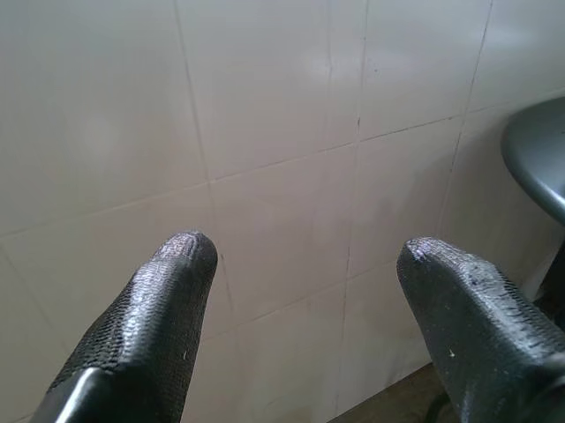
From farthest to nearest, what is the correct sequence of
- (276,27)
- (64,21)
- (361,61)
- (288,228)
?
(288,228)
(361,61)
(276,27)
(64,21)

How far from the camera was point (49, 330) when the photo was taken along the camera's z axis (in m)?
0.377

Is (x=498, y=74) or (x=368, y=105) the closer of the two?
(x=368, y=105)

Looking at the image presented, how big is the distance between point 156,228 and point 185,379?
0.320 meters

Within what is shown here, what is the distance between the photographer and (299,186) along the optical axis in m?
0.437

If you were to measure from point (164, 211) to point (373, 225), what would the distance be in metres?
0.311

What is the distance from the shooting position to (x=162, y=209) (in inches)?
14.41

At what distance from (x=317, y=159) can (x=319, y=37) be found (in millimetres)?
133

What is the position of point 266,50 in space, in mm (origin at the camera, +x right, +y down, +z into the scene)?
(-17, -149, 334)

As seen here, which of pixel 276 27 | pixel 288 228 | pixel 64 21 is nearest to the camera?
pixel 64 21

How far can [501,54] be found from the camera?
487 millimetres

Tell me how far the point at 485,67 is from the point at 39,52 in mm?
512

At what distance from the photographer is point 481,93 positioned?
1.665ft

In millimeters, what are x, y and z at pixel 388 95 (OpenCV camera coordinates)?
(126, -137, 430)

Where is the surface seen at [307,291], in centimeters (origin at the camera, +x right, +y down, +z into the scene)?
(3.6, 12.4, 54.7)

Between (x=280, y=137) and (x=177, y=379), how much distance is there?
0.340 metres

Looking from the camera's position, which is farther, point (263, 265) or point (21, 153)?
point (263, 265)

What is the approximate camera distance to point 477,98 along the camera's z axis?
50.9 cm

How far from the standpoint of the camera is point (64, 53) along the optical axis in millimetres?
265

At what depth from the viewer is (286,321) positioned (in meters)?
0.559

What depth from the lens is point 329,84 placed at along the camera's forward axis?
384 mm

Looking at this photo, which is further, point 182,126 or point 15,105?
point 182,126

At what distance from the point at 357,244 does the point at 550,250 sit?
693 millimetres
